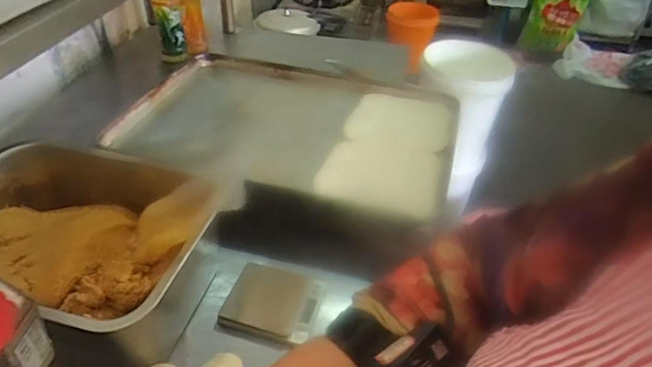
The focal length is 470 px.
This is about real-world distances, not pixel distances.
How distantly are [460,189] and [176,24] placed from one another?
1190mm

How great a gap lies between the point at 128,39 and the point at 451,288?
51.64 inches

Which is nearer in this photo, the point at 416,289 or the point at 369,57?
the point at 416,289

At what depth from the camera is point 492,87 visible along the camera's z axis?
1512 mm

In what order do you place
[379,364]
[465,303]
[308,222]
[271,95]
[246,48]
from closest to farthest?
[379,364]
[465,303]
[308,222]
[271,95]
[246,48]

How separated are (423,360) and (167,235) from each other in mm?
356

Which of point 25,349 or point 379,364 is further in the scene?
point 25,349

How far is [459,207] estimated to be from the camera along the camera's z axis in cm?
188.3

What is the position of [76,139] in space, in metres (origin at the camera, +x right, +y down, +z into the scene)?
(-0.529, -0.093, 1.002)

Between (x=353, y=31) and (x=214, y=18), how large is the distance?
92.9cm

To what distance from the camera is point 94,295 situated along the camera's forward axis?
20.29 inches

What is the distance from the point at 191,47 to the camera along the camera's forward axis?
1264 millimetres

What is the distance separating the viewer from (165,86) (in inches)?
38.50

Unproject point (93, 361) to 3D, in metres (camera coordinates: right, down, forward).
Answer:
(-0.282, 0.216, 0.574)

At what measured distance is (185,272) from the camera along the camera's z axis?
658 millimetres

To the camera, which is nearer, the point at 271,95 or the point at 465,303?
the point at 465,303

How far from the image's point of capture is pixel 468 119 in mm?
1610

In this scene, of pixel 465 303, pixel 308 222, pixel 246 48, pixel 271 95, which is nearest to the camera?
pixel 465 303

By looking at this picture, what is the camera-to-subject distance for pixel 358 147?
0.86 m

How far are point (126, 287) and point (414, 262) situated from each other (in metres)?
0.32

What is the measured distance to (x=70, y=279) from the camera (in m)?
0.55

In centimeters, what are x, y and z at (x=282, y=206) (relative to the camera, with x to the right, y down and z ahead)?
(-7.2, 3.8, 77.3)

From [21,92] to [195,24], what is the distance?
0.44m
